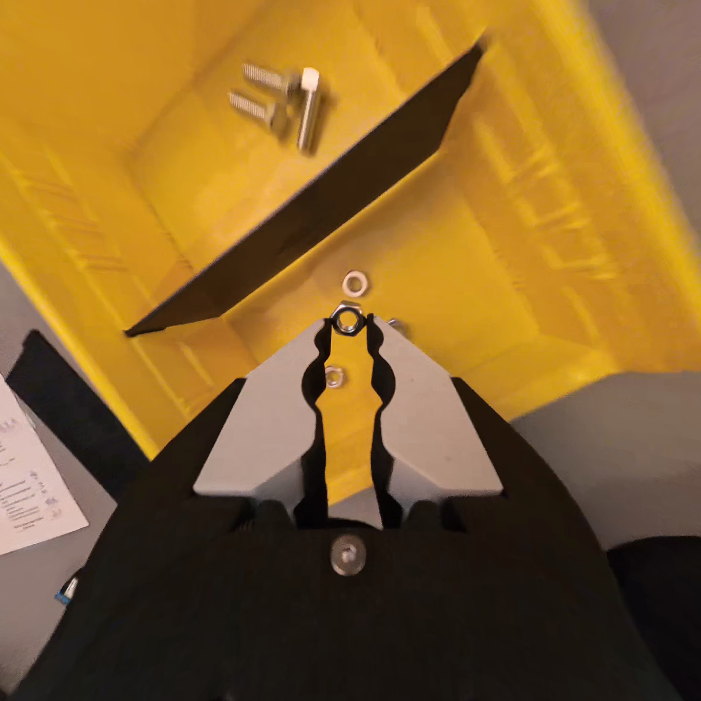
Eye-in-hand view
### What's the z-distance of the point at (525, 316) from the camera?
0.188 m.

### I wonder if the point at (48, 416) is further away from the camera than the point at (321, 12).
Yes.

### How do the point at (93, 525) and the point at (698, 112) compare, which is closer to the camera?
The point at (698, 112).

